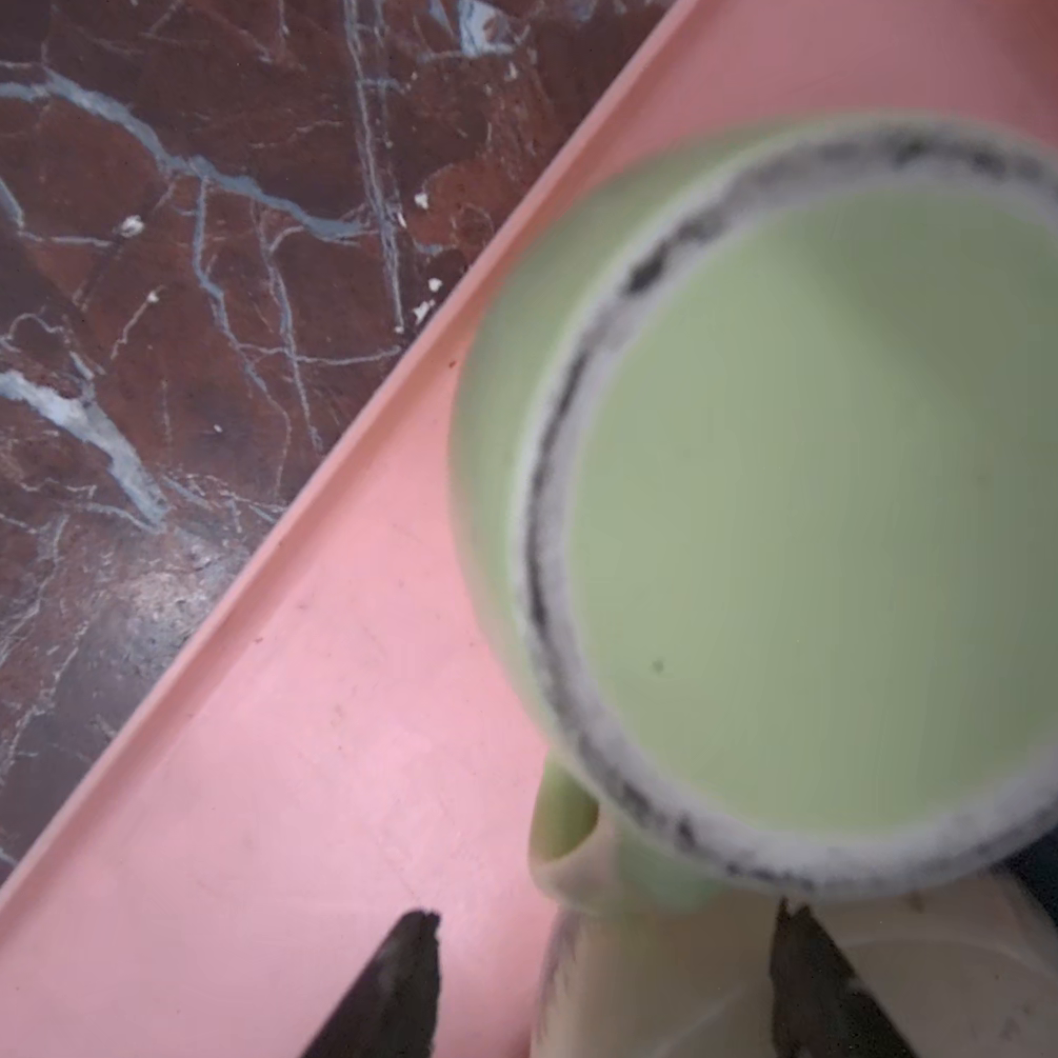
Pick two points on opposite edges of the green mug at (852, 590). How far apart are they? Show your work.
True span: about 5.8 cm
Endpoints: (802, 122), (885, 894)
Span in the image = sqrt((885 - 802)^2 + (894 - 122)^2) = 776 px
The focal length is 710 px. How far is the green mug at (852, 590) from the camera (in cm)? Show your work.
Depth = focal length * true span / span in the image = 710 * 5.8 / 776 = 5.3 cm
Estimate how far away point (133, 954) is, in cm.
16.9
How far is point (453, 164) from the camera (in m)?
0.145
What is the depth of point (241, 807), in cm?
16.4
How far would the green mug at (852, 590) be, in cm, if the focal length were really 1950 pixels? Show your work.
Depth = focal length * true span / span in the image = 1950 * 5.8 / 776 = 14.6 cm
